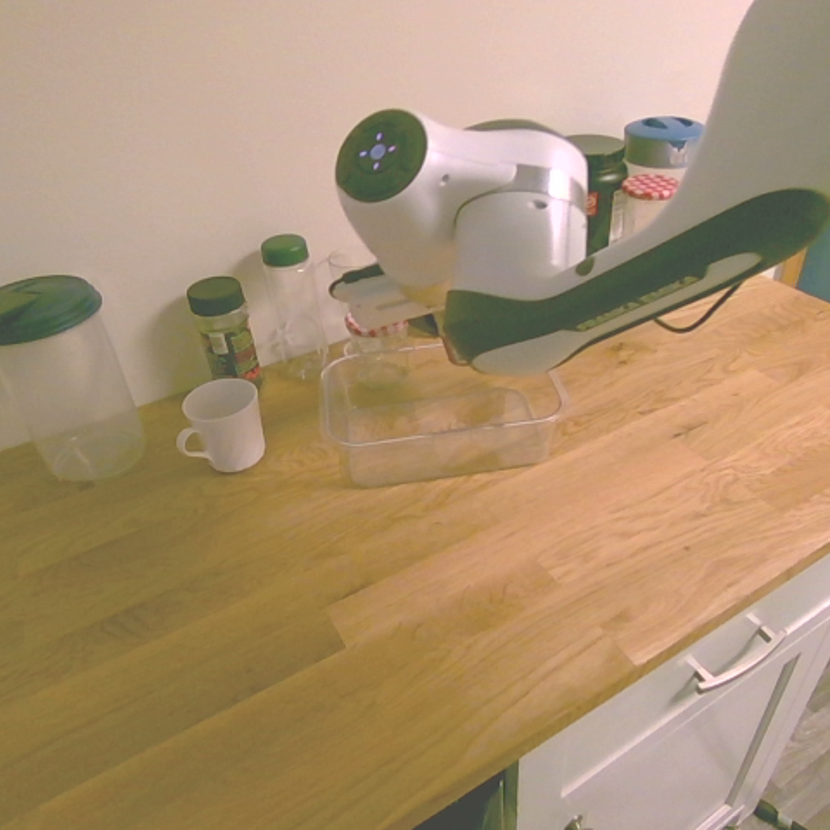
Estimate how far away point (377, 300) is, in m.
0.636
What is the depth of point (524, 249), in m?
0.452
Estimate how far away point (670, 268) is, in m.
0.366
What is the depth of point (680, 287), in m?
0.382
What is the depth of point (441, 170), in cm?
44.7
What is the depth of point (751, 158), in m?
0.324
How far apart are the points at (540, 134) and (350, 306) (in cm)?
24.8
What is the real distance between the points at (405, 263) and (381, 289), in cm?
10.9
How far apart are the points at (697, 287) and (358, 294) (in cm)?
33.2
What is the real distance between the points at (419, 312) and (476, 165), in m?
0.240
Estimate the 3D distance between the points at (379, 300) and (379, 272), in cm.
3.1
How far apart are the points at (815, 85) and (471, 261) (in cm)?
22.5
